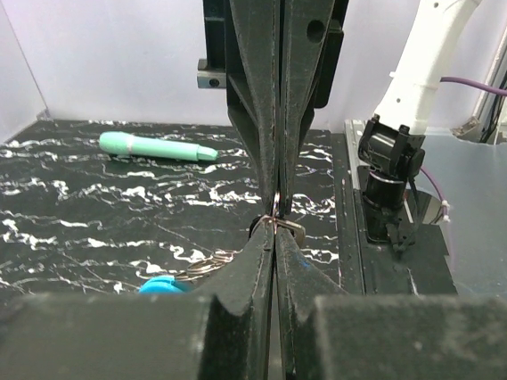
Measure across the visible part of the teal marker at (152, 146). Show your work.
Actual size ≈ 23.6 cm
Endpoints: (99, 141), (216, 154)
Size in pixels = √((216 − 99)² + (154 − 141)²) = 118 px
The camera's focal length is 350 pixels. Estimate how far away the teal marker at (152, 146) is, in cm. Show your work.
Distance from the camera = focal length × actual size ÷ size in pixels = 350 × 23.6 ÷ 118 = 70.0 cm
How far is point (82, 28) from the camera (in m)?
0.74
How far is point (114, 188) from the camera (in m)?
0.62
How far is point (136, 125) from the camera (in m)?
0.81
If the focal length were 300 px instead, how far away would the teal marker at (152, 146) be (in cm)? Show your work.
Distance from the camera = focal length × actual size ÷ size in pixels = 300 × 23.6 ÷ 118 = 60.0 cm
